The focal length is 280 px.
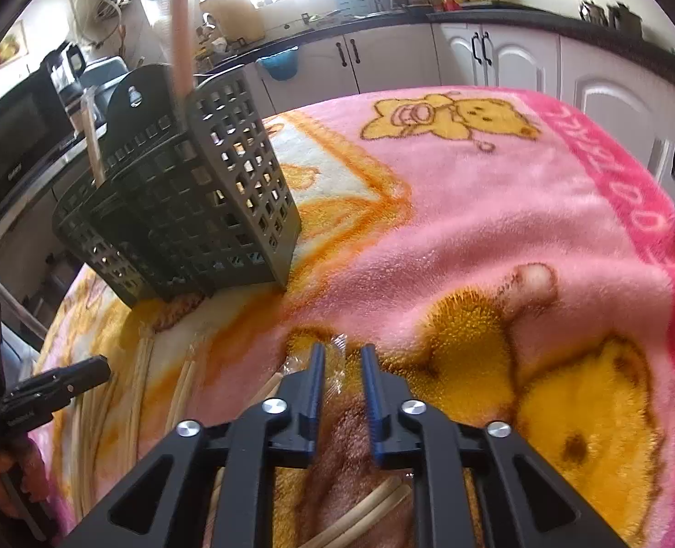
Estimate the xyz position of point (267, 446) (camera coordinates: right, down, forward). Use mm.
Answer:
(-18, 45, 62)

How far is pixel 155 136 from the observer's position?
15.7cm

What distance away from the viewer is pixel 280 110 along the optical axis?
116.6 centimetres

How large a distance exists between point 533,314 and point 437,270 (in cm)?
5.6

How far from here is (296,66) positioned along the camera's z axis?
978 mm

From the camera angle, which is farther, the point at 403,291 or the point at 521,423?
the point at 403,291

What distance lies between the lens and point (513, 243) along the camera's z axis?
0.450 feet

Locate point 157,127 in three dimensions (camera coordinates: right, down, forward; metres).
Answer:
(-0.129, -0.107, 0.152)

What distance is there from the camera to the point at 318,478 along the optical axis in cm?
9.4

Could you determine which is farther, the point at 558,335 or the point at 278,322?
the point at 278,322

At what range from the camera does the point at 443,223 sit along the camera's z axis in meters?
0.16

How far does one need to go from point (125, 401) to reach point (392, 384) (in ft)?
0.60

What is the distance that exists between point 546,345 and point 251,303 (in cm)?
16.2

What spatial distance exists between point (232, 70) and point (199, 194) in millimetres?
74

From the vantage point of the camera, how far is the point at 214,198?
0.12 meters

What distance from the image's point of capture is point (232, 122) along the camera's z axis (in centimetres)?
12.1

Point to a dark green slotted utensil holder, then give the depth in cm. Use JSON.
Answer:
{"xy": [185, 203], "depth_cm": 12.3}

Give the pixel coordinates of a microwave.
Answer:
(16, 134)
